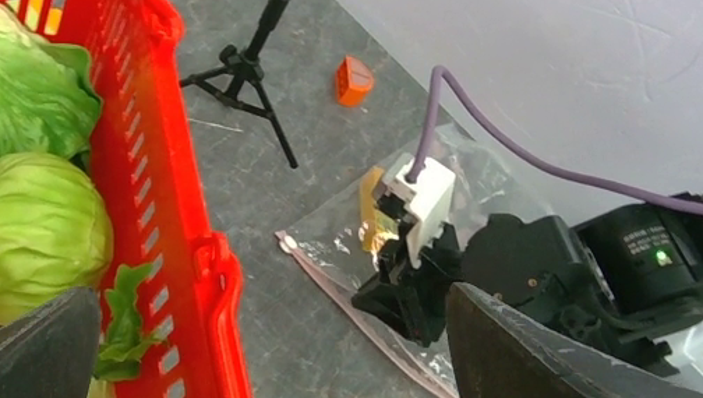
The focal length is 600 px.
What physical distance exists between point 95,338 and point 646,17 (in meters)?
0.783

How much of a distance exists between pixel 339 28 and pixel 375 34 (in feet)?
0.275

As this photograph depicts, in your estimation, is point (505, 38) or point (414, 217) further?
point (505, 38)

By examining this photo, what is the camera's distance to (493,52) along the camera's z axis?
0.876 metres

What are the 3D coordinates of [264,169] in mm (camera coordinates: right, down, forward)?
(-96, -32, 650)

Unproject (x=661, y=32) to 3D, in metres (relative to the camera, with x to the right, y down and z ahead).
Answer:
(0.359, -0.193, 0.757)

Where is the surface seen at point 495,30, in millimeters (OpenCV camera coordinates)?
(194, -231, 863)

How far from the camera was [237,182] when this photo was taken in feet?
2.033

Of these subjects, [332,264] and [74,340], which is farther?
[332,264]

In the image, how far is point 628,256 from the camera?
42.0cm

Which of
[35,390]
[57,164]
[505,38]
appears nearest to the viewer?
[35,390]

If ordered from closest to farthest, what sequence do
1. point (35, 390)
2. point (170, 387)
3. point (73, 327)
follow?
point (35, 390) → point (73, 327) → point (170, 387)

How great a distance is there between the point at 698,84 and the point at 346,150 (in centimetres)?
41.4

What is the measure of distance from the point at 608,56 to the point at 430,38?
0.245 m

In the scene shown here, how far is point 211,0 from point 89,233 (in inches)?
21.95

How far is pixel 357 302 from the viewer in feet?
1.870

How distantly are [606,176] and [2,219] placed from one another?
0.766 metres

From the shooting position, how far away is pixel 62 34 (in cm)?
43.0

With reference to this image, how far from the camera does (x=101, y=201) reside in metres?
0.320

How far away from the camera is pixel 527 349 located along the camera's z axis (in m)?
0.103

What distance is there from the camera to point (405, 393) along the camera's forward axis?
0.574 m

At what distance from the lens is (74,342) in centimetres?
12.3

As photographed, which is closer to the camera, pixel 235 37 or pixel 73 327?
pixel 73 327
